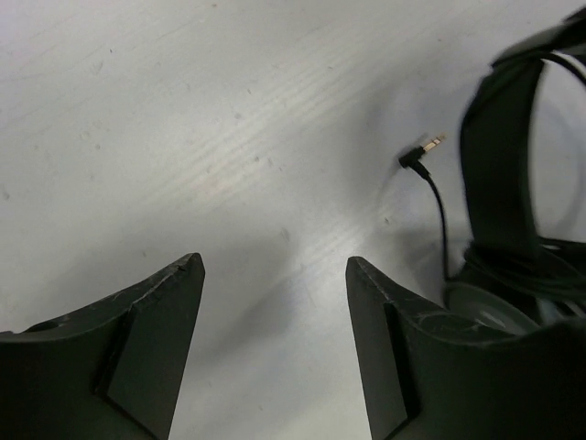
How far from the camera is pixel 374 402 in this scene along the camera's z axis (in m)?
0.105

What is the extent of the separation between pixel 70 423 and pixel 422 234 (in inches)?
7.51

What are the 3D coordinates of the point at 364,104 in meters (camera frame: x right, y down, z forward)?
(0.044, -0.067, 0.201)

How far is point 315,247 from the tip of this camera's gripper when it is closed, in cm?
4.9

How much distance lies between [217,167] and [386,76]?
11.0 cm

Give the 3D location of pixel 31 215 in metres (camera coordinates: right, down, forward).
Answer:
(-0.115, -0.003, 0.160)

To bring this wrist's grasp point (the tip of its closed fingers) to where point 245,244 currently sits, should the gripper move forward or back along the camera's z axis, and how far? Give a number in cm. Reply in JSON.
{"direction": "forward", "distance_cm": 3.5}

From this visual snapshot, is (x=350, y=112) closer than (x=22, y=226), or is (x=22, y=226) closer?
(x=22, y=226)

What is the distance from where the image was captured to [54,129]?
0.162 metres

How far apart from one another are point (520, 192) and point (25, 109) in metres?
0.209

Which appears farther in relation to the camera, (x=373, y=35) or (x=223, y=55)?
(x=373, y=35)

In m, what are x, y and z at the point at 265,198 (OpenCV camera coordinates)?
(-0.011, -0.013, 0.187)

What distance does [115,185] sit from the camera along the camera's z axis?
16.9cm

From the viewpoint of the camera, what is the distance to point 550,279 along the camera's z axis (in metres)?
0.139

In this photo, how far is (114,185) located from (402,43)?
0.176m

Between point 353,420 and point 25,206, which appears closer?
point 25,206

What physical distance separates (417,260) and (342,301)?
0.051m

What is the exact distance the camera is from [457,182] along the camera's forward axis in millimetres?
217

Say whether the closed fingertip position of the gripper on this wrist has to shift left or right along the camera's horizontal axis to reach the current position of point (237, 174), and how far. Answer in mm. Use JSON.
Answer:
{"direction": "left", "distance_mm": 19}

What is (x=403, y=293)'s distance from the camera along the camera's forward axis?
0.326 feet

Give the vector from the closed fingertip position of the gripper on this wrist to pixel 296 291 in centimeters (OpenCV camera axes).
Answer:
(1.1, 2.0, 4.2)

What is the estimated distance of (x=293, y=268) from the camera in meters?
0.191

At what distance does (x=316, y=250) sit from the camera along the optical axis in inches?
7.64

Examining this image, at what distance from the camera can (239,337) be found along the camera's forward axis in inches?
7.24

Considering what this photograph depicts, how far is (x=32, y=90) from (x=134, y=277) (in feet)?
0.315

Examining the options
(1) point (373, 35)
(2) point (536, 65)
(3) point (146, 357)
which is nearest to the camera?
(3) point (146, 357)

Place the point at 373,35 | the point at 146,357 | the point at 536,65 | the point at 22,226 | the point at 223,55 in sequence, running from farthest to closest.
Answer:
1. the point at 373,35
2. the point at 223,55
3. the point at 22,226
4. the point at 536,65
5. the point at 146,357
